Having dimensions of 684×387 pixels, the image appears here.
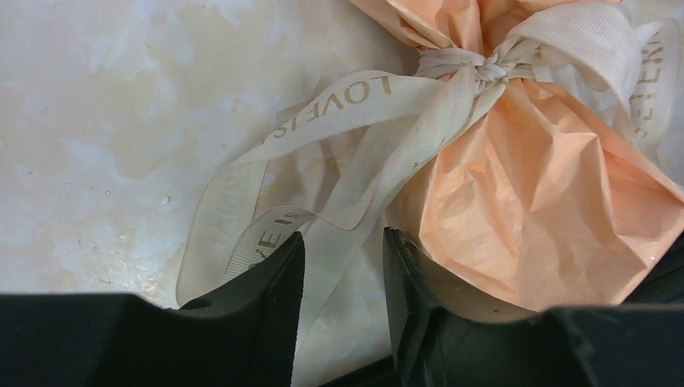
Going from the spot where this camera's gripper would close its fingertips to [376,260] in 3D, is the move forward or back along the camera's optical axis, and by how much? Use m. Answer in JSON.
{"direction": "forward", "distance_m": 0.022}

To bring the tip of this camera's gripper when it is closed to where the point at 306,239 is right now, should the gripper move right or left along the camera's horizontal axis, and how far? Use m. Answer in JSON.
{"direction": "left", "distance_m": 0.019}

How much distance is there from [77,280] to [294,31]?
14.2 cm

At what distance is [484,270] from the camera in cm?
13.7

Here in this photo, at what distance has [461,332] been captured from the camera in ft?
0.162

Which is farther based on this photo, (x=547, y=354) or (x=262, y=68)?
(x=262, y=68)

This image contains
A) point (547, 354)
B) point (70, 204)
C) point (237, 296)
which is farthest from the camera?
point (70, 204)

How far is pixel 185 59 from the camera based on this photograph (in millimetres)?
147

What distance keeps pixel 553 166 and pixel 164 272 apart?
164mm

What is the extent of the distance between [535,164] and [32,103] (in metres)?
0.198

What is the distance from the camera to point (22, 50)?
0.135 meters

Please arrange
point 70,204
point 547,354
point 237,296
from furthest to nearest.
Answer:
1. point 70,204
2. point 237,296
3. point 547,354

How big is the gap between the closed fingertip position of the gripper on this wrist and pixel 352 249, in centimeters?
1.3

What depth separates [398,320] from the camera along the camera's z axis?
0.105m

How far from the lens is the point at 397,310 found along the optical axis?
10.7cm

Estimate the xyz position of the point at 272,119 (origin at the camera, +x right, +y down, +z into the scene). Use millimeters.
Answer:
(-34, -33, 156)

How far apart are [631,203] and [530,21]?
0.075 meters

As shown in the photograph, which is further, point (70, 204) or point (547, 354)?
point (70, 204)

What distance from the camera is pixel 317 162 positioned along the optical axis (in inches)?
6.36

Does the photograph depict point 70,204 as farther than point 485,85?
Yes

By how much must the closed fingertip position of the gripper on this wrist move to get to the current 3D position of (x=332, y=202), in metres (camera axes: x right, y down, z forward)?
(-0.007, -0.015, 0.006)

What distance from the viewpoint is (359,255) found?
169mm

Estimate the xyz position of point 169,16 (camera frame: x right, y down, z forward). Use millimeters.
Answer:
(-75, -74, 145)

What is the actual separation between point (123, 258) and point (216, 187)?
50mm

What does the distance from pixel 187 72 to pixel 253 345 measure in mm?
127

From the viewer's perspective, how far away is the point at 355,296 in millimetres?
171

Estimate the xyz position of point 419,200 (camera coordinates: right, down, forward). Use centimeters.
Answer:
(2.7, 0.3, 13.1)
